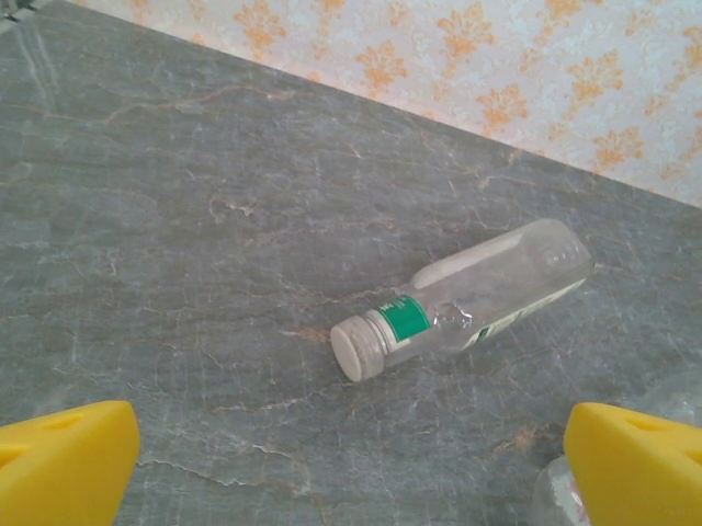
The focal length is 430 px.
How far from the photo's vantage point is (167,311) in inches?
11.72

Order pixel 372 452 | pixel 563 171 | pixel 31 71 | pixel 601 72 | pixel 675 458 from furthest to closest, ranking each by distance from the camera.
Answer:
1. pixel 563 171
2. pixel 601 72
3. pixel 31 71
4. pixel 372 452
5. pixel 675 458

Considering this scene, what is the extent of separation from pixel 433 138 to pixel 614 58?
18.8 cm

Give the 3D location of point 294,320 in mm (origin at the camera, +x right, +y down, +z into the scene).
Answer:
(-37, 41, 316)

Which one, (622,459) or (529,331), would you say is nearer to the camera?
(622,459)

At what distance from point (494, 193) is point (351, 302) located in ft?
0.71

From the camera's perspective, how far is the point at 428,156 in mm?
461

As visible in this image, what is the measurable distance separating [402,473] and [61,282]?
26.0cm

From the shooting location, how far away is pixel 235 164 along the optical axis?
392 mm

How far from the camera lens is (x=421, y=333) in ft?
0.92

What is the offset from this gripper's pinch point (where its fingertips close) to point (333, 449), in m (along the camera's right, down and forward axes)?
(-0.009, 0.082, 0.176)

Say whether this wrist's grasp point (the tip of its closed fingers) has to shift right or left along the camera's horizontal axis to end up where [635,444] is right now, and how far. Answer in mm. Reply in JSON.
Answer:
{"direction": "right", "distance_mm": 48}

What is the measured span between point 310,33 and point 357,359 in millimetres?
373

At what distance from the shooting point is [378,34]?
1.482ft

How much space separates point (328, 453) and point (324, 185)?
0.23 metres

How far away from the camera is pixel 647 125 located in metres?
0.46

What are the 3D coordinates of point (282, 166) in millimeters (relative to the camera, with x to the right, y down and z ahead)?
(-59, -92, 404)

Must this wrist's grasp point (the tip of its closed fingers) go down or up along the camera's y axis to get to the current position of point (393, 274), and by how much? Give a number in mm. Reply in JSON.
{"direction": "up", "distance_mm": 26}

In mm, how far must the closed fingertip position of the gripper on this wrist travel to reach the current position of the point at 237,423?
197

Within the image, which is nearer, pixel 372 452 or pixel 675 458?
pixel 675 458

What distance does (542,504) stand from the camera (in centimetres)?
27.8

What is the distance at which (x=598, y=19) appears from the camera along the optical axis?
0.40 metres

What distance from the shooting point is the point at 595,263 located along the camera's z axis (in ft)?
1.38

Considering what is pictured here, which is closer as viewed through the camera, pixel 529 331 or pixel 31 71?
pixel 529 331

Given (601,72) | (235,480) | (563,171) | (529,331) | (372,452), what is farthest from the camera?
(563,171)

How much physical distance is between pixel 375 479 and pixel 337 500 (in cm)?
2.7

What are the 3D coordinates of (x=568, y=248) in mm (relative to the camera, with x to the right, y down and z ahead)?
(169, -12, 326)
